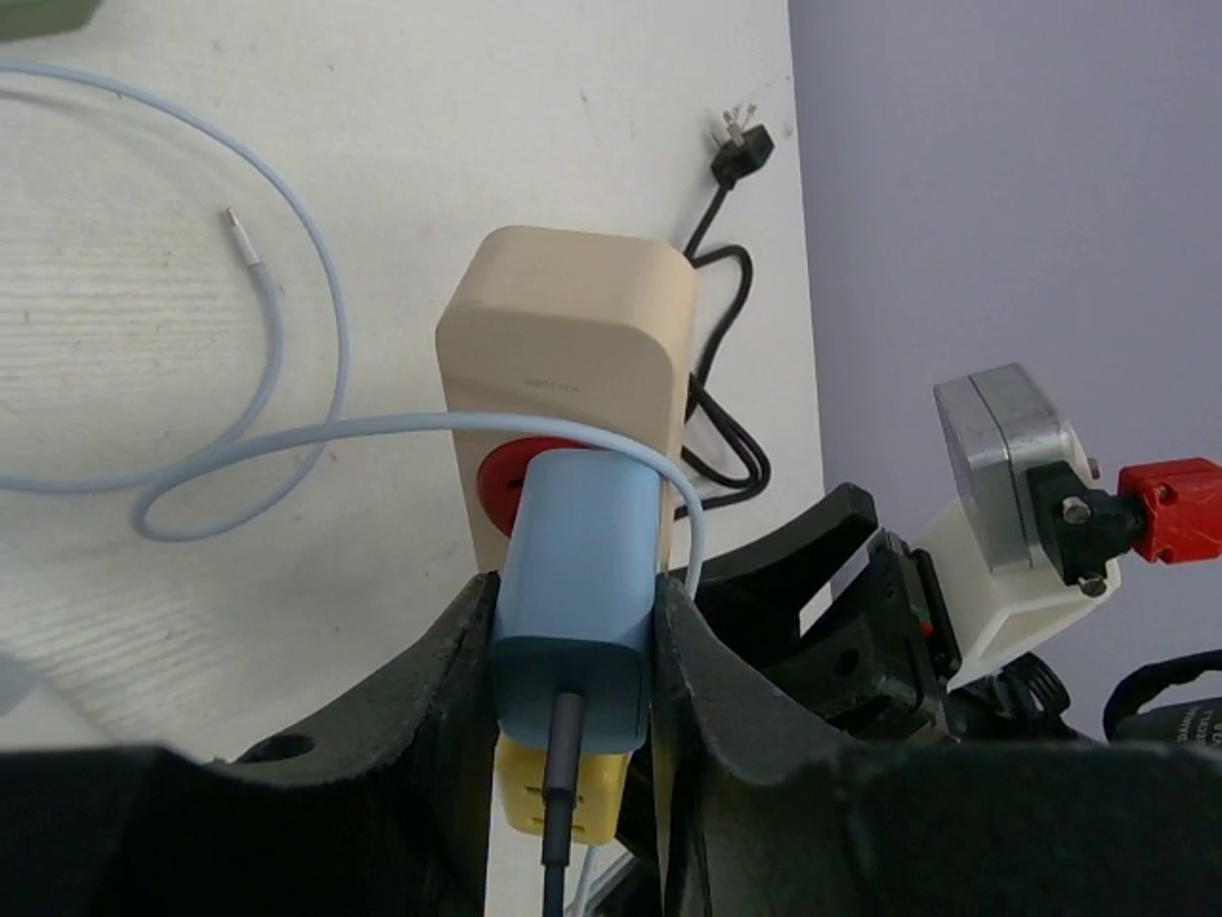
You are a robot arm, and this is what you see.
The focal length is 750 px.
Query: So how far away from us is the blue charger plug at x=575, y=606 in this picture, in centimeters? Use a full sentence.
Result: The blue charger plug at x=575, y=606 appears at a camera distance of 12.1 cm.
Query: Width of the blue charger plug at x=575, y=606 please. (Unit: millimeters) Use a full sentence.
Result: The real width of the blue charger plug at x=575, y=606 is roughly 26 mm.
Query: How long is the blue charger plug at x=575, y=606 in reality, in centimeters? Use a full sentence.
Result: From one end to the other, the blue charger plug at x=575, y=606 is roughly 4.6 cm.
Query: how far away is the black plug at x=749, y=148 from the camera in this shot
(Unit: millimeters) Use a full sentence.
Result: Relative to the camera, the black plug at x=749, y=148 sits at a depth of 480 mm.
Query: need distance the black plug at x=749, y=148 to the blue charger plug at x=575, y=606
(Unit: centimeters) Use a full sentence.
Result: In the real scene, the black plug at x=749, y=148 and the blue charger plug at x=575, y=606 are separated by 43.5 cm, point to point.
